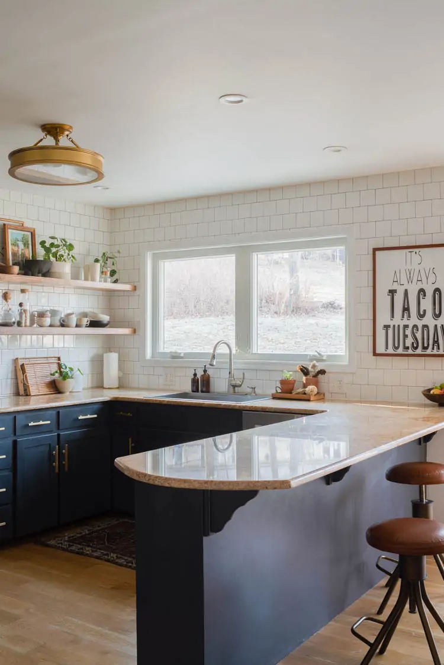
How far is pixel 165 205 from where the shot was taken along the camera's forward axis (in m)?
5.81

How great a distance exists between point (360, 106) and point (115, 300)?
3.33 m

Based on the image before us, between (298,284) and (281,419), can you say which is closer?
(281,419)

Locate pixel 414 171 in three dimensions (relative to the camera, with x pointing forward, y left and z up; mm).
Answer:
(4625, -1344, 1125)

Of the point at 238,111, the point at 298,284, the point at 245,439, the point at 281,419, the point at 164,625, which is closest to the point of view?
the point at 164,625

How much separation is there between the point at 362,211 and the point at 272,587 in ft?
9.67

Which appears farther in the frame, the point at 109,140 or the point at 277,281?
the point at 277,281

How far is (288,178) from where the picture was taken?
489 centimetres

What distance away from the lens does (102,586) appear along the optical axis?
3760 mm

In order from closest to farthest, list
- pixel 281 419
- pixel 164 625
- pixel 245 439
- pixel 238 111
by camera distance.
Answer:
pixel 164 625, pixel 245 439, pixel 238 111, pixel 281 419

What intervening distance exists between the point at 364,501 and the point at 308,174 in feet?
7.79

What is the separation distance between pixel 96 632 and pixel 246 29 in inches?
109

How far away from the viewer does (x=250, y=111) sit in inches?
136

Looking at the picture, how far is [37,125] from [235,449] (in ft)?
7.29

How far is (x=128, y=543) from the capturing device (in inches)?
176

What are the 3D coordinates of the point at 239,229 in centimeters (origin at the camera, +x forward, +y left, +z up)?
(539, -14, 84)

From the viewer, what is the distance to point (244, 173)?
15.7 ft

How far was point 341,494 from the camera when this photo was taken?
11.0 feet

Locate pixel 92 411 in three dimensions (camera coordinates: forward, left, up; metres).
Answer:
(5.00, 0.98, -0.60)

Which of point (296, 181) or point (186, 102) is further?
point (296, 181)

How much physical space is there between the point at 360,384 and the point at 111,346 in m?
2.44

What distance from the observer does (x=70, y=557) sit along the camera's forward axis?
14.0 ft

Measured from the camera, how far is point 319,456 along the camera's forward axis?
2482mm
